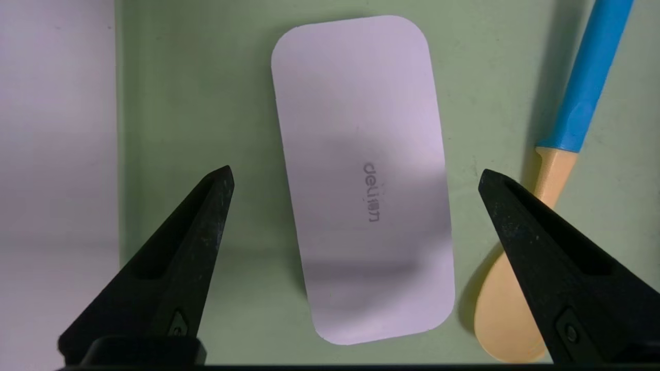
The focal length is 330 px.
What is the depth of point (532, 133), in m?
0.157
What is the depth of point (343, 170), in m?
0.123
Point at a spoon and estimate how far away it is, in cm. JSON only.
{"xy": [507, 333], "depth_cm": 15.9}
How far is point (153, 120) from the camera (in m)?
0.147
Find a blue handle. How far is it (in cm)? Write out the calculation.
Pixel: (564, 135)
Endpoints: (573, 68), (605, 80)
Span in the image = √((605 − 573)² + (80 − 68)²) = 34 px
Real span ≈ 1.4 cm
Distance = focal length × real span / span in the image = 330 × 1.4 / 34 = 13.6 cm
